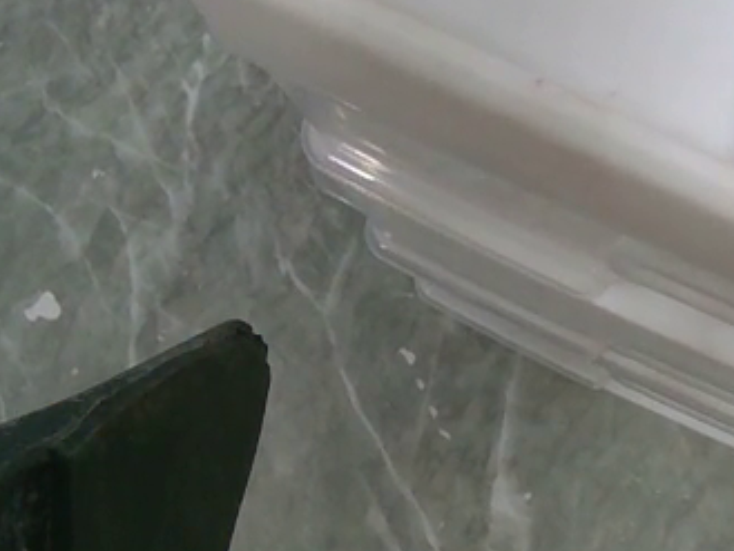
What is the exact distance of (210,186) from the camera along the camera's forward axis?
38.1 centimetres

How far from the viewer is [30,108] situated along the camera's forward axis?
40.6 centimetres

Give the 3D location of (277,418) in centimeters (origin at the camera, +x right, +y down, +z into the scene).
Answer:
(-2.9, 5.0, 35.4)

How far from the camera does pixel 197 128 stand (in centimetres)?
38.8

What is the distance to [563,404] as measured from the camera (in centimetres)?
33.1

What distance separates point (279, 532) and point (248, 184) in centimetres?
12.7

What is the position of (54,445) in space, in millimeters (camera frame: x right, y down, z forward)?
(-30, 16, 103)

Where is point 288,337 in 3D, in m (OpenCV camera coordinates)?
(-0.026, 0.022, 0.360)

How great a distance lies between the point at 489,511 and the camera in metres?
0.329

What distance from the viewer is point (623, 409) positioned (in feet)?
1.066

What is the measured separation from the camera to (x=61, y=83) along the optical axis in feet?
1.332

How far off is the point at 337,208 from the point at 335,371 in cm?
6.0

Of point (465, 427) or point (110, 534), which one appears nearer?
point (110, 534)

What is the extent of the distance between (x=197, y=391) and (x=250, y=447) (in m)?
0.022

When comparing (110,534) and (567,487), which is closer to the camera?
(110,534)

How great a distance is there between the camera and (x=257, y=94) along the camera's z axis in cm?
38.6

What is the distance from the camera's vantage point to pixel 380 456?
342mm

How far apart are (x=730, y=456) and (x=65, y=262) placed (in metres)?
0.251

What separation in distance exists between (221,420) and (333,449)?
21.0 centimetres
